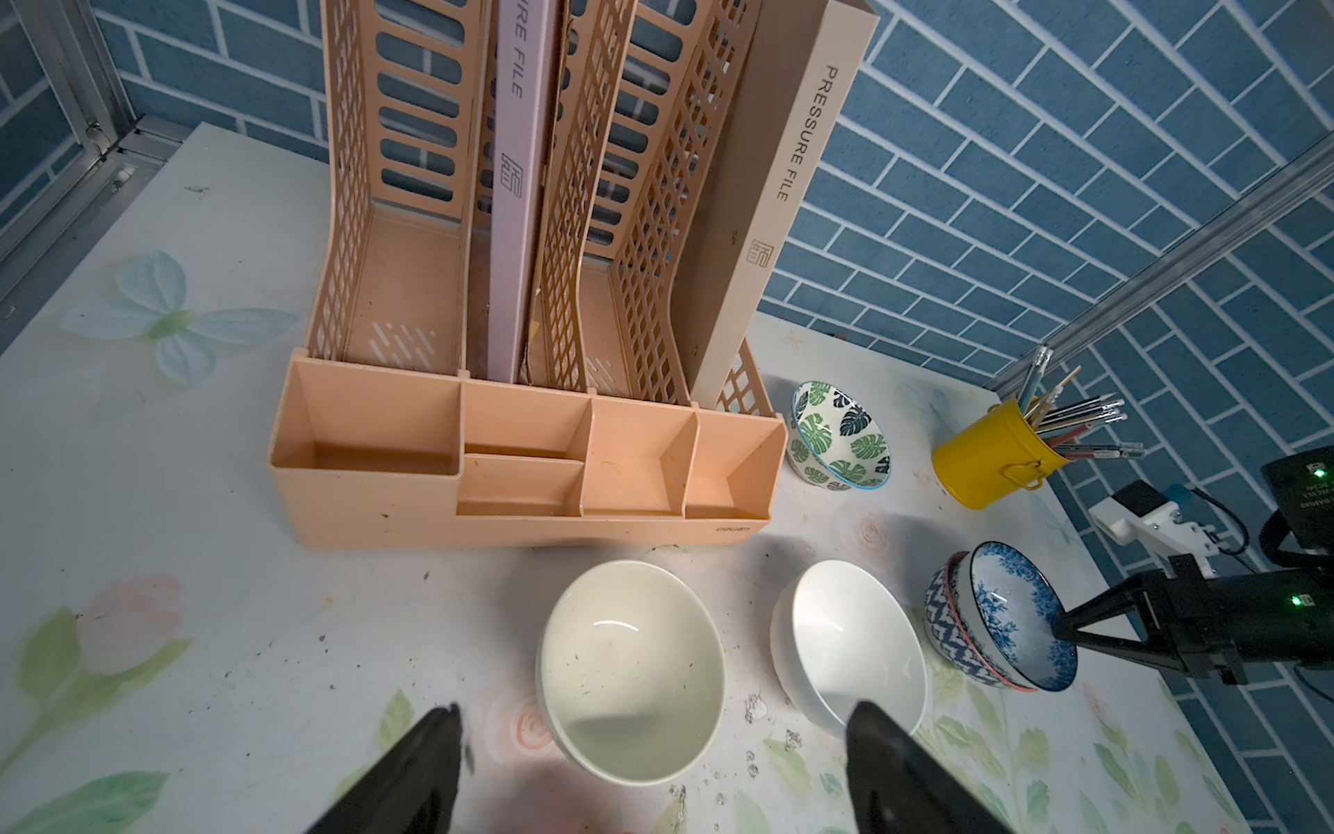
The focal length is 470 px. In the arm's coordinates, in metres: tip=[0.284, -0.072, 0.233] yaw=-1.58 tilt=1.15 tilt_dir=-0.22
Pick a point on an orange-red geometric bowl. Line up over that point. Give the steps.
Orange-red geometric bowl: pixel (941, 610)
Going straight down, the gripper lands at: (490, 769)
Offset right in the image ≈ 0.359 m
Offset up in the image ≈ 0.113 m
Image right, in the arm's axes = (cos(yaw), sin(yaw)) = (cos(-1.58), sin(-1.58)) = (-0.009, -1.000)
Image up, in the arm's axes = (-sin(yaw), cos(yaw)) = (1.000, -0.009)
Move = offset right × image right + offset up × image up = 0.359 × (-0.009, -1.000) + 0.113 × (1.000, -0.009) = (0.110, -0.360) m
Goal = tip + move = (0.284, -0.072) + (0.110, -0.360) = (0.394, -0.432) m
Length of the move = √(0.110² + (-0.360)²) = 0.376 m
Lined up already (within 0.02 m)? 0.376 ≥ 0.02, so no
